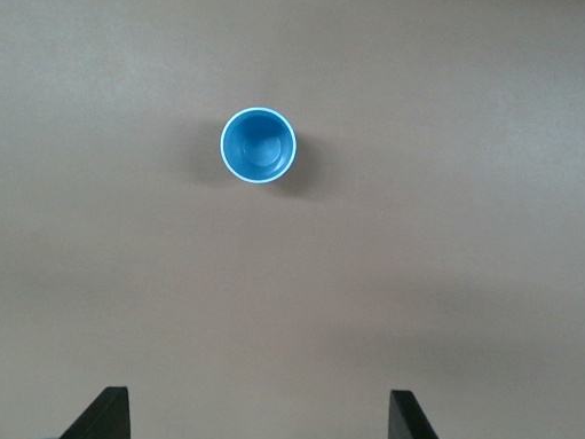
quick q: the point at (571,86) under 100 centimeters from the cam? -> yes
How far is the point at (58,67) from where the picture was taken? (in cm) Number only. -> 55.6
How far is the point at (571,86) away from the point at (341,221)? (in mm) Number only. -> 333
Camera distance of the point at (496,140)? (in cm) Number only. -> 56.6
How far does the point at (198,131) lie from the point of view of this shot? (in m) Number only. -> 0.566
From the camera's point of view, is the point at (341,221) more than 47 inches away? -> no
